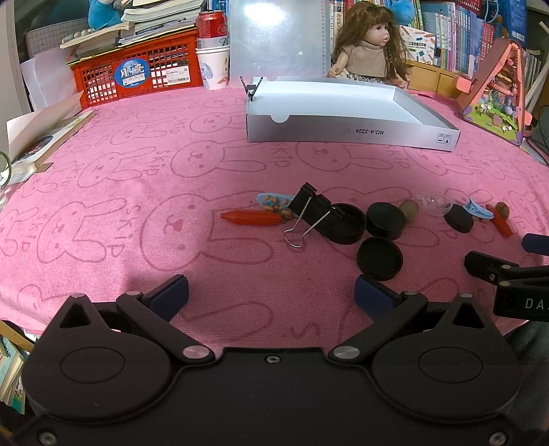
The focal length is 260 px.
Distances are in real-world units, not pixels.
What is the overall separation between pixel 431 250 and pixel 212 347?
0.170m

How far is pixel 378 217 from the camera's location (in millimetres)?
183

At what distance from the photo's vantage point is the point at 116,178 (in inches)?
9.56

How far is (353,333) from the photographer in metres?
0.130

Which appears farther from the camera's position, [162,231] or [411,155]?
[411,155]

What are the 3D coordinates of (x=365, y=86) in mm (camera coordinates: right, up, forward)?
(183, 256, 437)

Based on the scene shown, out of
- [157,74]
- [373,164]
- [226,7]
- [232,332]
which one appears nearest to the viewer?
[232,332]

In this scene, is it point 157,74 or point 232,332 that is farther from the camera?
point 157,74

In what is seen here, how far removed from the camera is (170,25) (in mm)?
412

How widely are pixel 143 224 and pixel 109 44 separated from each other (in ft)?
1.860

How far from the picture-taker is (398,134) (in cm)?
28.2

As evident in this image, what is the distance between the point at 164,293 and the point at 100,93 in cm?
67.7

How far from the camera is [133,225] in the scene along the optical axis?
0.624 feet

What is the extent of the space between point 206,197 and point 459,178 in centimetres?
29.0

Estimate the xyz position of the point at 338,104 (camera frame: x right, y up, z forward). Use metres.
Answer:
(0.112, 0.191, 0.397)

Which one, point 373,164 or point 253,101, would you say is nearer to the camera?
point 373,164

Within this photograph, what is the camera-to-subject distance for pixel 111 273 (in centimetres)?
15.5

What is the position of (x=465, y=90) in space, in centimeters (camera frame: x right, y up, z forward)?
(44.7, 29.1, 41.5)

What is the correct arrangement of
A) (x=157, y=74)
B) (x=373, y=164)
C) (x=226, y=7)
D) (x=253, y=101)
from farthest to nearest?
(x=157, y=74), (x=226, y=7), (x=253, y=101), (x=373, y=164)

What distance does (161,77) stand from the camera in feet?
1.673

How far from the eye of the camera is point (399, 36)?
42.8 cm

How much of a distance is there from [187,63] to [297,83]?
0.892 feet

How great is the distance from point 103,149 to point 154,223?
209mm
